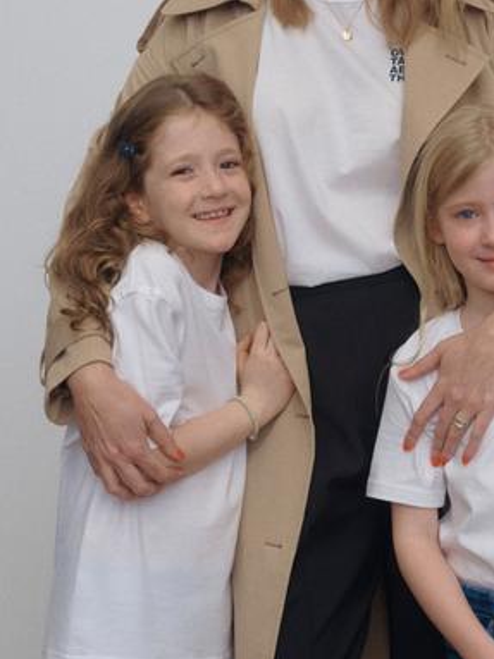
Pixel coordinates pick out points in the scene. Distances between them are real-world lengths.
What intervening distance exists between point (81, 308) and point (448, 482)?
51 centimetres

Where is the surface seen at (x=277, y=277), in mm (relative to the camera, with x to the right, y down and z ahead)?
(41, -67, 2139)

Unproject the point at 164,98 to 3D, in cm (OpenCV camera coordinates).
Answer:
(-10, -29, 211)

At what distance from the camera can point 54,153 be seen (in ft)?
10.7

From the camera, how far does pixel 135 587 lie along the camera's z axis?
79.8 inches

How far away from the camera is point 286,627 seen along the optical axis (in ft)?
6.94

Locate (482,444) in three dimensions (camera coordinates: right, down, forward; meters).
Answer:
(0.29, 0.14, 1.98)

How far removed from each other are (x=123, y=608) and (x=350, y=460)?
354 mm

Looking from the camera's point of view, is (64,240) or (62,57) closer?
(64,240)

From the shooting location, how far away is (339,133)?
7.08ft

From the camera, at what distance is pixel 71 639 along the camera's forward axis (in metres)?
2.01

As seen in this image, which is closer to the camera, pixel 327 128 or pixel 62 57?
pixel 327 128

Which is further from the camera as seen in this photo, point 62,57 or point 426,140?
point 62,57

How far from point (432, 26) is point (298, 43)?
0.59 ft

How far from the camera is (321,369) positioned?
7.03 ft

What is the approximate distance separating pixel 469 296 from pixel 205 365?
354 millimetres

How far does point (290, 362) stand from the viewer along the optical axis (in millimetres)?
2133

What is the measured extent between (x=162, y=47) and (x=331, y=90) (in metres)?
0.27

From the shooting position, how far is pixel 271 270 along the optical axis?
214cm

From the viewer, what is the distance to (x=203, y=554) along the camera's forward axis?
207cm

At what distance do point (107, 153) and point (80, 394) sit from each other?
1.08ft
